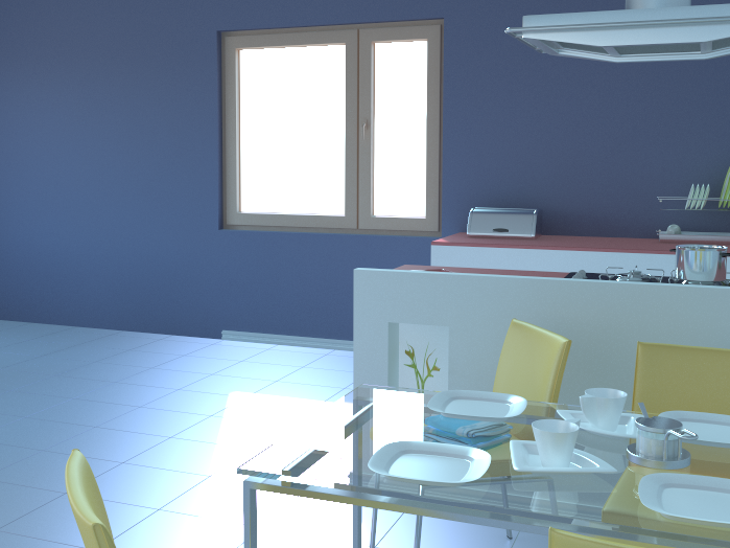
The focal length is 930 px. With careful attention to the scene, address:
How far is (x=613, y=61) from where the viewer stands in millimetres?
3445

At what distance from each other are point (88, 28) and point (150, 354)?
7.42 feet

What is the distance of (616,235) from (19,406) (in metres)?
3.21

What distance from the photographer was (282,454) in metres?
1.92

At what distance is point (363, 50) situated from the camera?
18.0 feet

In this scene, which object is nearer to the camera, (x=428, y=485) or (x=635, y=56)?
(x=428, y=485)

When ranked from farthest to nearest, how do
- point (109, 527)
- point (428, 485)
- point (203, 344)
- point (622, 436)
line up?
point (203, 344) > point (622, 436) > point (428, 485) > point (109, 527)

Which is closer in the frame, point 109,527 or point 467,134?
point 109,527

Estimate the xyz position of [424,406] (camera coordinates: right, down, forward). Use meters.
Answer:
(0.14, 0.32, 2.30)

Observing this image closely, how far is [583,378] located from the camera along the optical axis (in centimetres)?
304

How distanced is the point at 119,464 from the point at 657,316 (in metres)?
2.07

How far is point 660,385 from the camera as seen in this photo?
8.26 ft

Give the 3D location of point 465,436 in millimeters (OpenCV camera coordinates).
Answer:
(218, 355, 2062)

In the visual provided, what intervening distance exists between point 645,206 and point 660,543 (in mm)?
3646

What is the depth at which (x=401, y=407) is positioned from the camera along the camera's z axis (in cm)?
229

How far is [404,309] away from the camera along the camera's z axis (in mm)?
3220

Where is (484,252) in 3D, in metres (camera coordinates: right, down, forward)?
(0.60, -0.11, 4.73)

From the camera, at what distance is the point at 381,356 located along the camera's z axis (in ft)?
10.7

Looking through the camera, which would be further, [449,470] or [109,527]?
[449,470]

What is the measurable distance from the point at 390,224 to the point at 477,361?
8.17 ft

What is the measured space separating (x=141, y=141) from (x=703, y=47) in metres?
3.89

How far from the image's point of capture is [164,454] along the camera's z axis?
147 inches

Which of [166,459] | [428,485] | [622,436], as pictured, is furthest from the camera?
[166,459]
